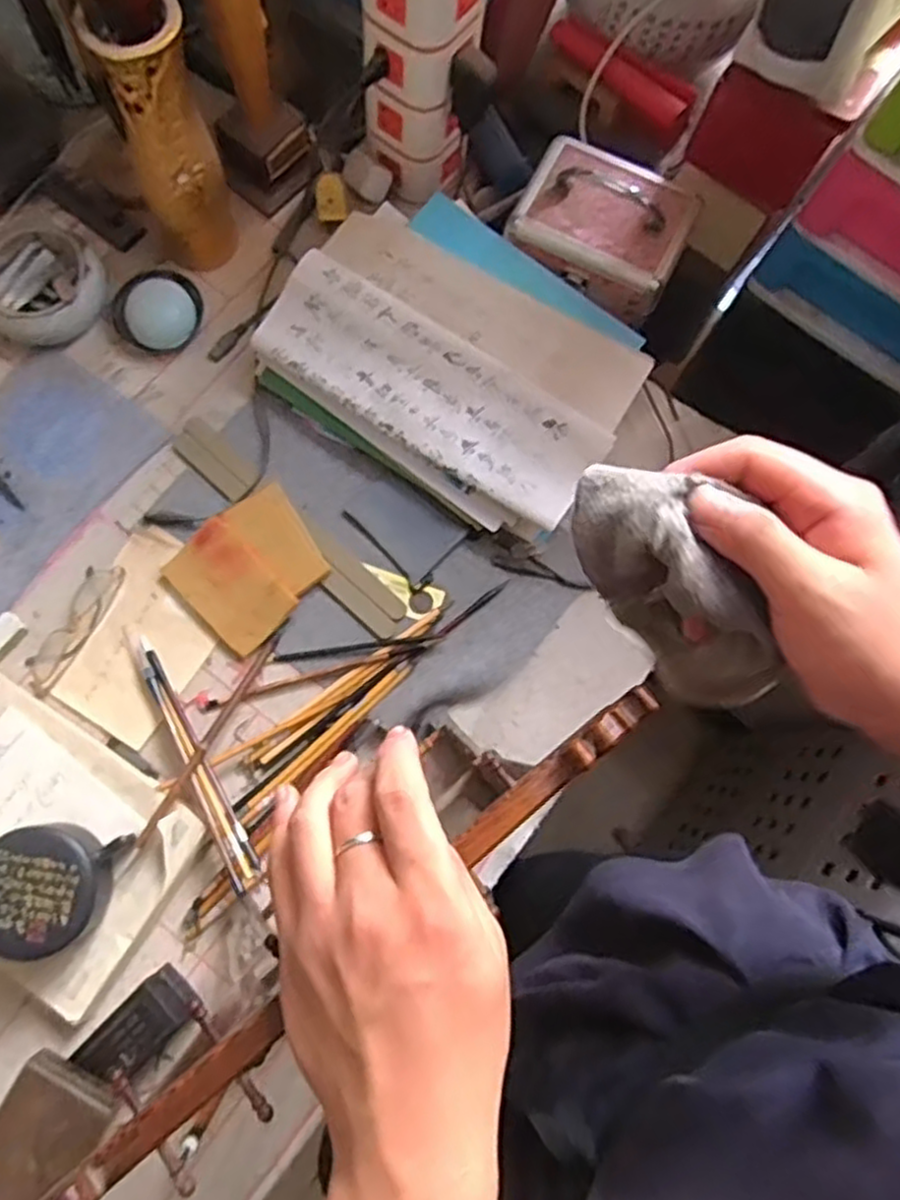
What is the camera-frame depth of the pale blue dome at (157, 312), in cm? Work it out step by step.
Edge pixels: (110, 312), (203, 312)
Physical size across the line of sight: about 9.5 cm
Size in the image = 203 - 110 = 93 px
Focal length: about 730 px
Depth = focal length * physical size / size in the image = 730 * 9.5 / 93 = 74.6 cm
